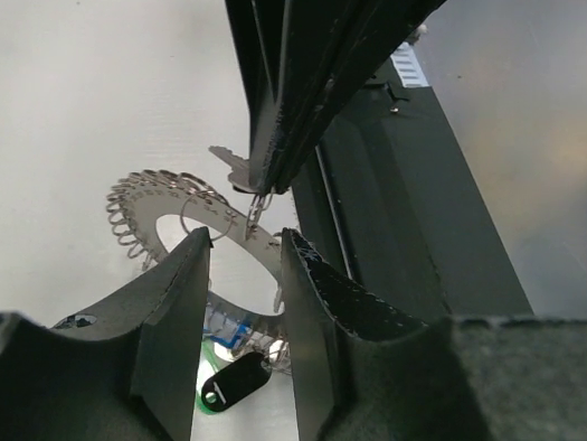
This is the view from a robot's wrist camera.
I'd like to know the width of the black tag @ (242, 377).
I'd put it at 21 mm.
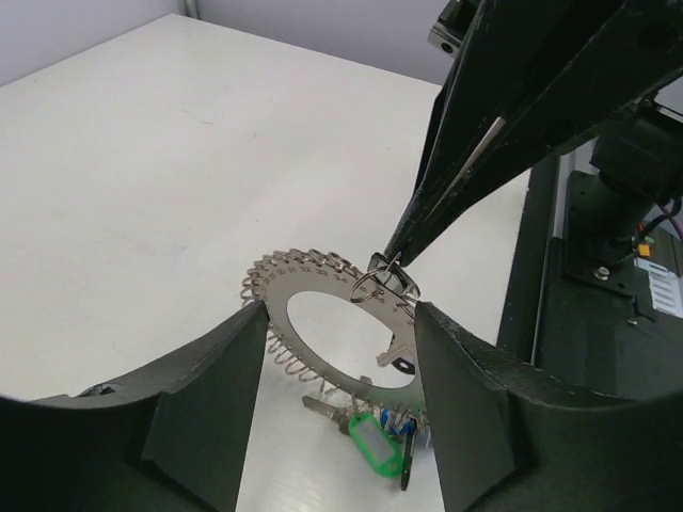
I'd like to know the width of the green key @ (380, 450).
I'd put it at 22 mm.
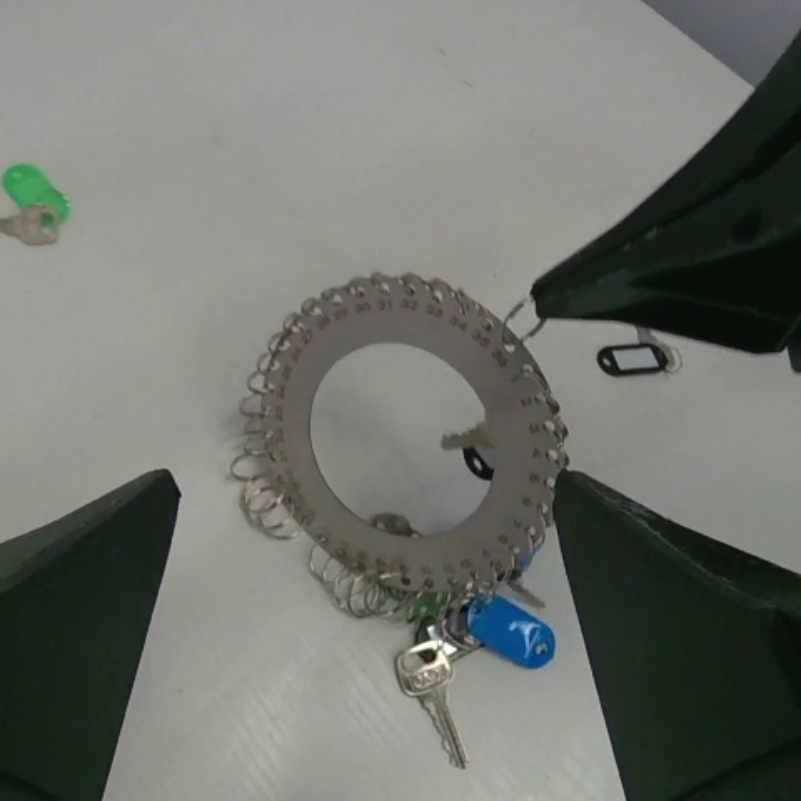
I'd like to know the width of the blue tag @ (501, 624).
I'd put it at 22 mm.
